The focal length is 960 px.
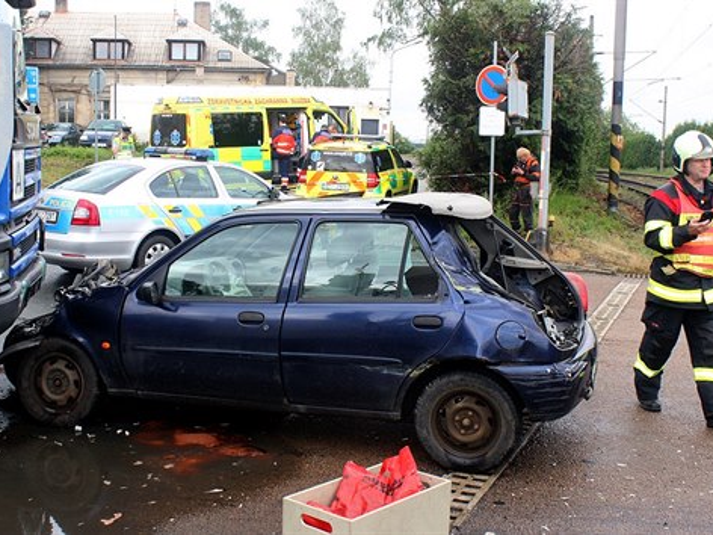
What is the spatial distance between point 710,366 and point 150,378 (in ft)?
11.8

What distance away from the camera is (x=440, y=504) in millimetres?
3622

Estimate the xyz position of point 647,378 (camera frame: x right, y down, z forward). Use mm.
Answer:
(2002, 765, 6687)

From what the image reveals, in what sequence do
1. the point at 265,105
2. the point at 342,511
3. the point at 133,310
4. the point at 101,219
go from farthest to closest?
the point at 265,105 > the point at 101,219 > the point at 133,310 > the point at 342,511

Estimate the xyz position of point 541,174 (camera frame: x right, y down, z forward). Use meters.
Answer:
(2.82, -1.42, 14.74)

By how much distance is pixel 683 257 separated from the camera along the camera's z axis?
633 cm

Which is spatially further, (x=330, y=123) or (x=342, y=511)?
(x=330, y=123)

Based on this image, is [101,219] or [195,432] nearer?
[195,432]

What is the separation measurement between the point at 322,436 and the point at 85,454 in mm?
1441

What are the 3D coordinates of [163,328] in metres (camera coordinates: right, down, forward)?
(-1.14, 0.36, 5.64)

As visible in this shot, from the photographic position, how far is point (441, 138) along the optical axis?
73.7ft

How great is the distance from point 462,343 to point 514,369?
30 cm

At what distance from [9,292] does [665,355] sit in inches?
168

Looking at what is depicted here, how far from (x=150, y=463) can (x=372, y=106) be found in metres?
31.9

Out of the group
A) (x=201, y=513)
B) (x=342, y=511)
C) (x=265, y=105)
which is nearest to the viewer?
(x=342, y=511)

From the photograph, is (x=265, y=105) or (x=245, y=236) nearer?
(x=245, y=236)

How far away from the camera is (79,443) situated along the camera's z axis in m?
5.63

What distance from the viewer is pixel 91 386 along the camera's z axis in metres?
5.80

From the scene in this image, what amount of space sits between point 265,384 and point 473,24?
16850 millimetres

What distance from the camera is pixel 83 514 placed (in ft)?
15.2

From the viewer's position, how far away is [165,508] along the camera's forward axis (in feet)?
15.5

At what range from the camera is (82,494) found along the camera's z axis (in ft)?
16.0

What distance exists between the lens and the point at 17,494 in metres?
4.84
